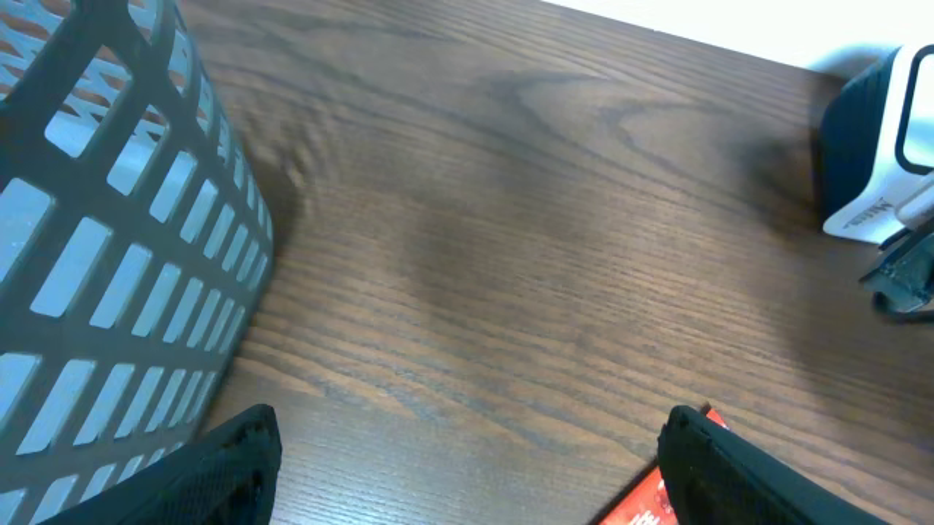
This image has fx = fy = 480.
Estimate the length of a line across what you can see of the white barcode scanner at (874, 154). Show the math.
Actual span ≈ 12.8 cm
Edges: (874, 64), (874, 242)
Span in the image = 242 − 64 = 178 px
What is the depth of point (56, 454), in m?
0.138
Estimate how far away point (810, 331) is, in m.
0.339
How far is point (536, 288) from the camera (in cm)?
33.0
